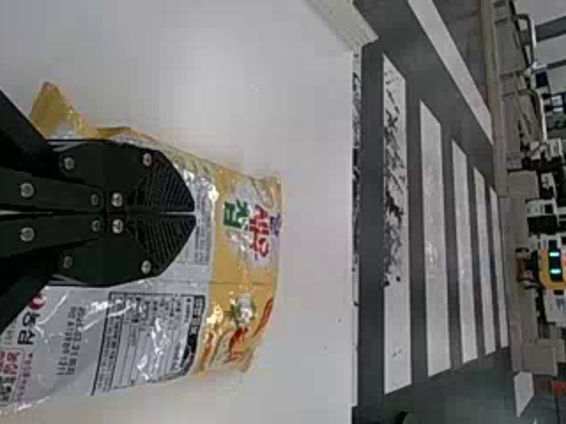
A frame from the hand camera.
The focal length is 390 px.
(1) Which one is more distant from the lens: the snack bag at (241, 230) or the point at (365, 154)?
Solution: The point at (365, 154)
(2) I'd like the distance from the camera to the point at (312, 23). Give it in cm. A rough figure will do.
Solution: 55 cm
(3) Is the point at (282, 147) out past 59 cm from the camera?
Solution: No
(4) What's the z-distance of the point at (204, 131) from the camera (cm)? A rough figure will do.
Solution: 37 cm
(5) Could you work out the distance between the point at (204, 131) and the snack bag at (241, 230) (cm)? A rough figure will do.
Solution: 12 cm
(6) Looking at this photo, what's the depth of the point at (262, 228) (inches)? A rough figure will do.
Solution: 13 in
